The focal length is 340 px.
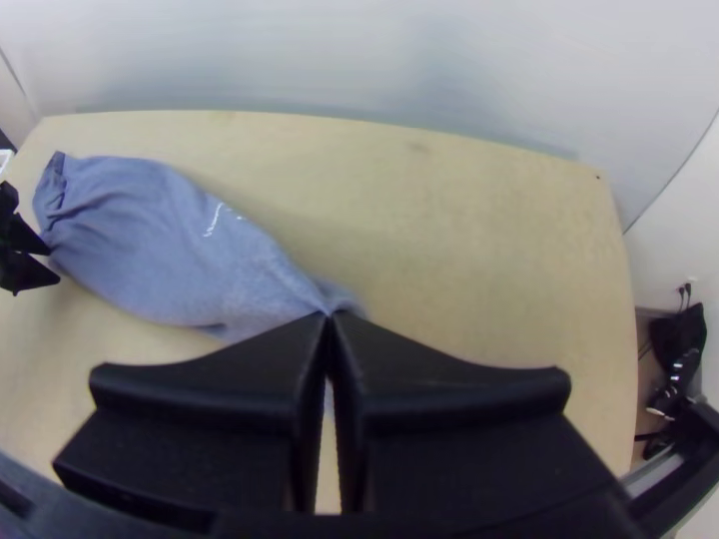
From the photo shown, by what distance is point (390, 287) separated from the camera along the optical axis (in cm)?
35.5

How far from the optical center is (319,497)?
26.2 cm

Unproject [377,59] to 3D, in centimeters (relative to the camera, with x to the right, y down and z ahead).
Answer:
(3.6, -33.6, 47.8)

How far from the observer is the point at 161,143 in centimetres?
44.9

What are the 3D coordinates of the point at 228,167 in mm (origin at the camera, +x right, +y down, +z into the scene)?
(-177, -136, 425)

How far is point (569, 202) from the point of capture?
0.40 metres

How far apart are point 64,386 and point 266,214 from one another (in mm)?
349

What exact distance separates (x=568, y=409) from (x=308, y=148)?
1.492ft

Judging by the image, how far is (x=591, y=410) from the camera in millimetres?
291

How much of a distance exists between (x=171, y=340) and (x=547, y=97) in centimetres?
65.1

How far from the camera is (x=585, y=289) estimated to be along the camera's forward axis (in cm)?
35.0

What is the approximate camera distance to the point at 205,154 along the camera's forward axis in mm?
436

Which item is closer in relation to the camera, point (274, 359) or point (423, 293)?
point (274, 359)

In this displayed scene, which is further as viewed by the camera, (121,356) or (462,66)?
(462,66)

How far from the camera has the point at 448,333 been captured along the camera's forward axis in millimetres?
334

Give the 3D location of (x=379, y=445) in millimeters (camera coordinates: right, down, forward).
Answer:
(3, 23, 40)

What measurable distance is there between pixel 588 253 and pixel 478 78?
0.32m

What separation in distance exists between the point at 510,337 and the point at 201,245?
1.108 feet

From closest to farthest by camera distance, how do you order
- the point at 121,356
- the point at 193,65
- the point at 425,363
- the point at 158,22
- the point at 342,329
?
the point at 425,363 → the point at 342,329 → the point at 121,356 → the point at 158,22 → the point at 193,65

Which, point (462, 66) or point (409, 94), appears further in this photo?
point (409, 94)

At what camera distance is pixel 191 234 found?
33.7cm

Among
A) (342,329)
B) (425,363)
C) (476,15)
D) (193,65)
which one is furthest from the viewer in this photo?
(193,65)

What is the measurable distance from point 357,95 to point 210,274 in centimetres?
41.8
